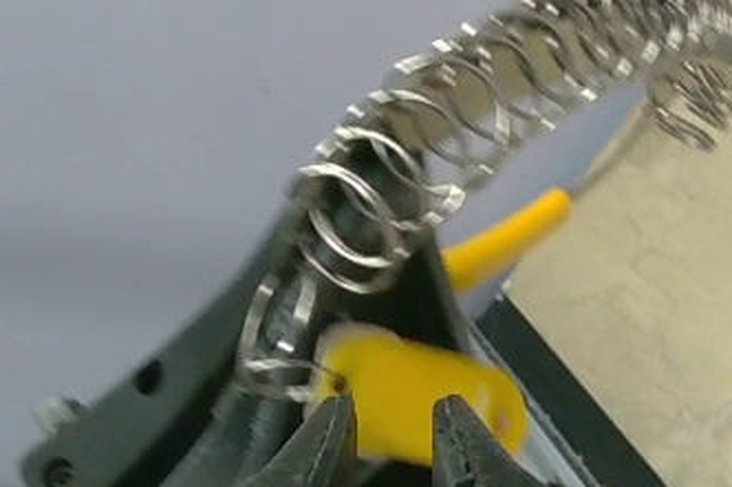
Question: If you convert top-origin pixel y to y-up coordinates using y' = height - y, which has the larger y', the yellow tag located at (x=395, y=380) or the yellow handle located at (x=479, y=258)?
Answer: The yellow handle

Question: With columns numbered from the right edge, is the column shift that would bring the yellow handle located at (x=479, y=258) to the centre positive or negative?
Answer: Positive

Question: Sweeping your gaze down the frame from its upper edge, which would you notice first, the yellow tag located at (x=395, y=380) or the yellow handle located at (x=479, y=258)?
Answer: The yellow handle

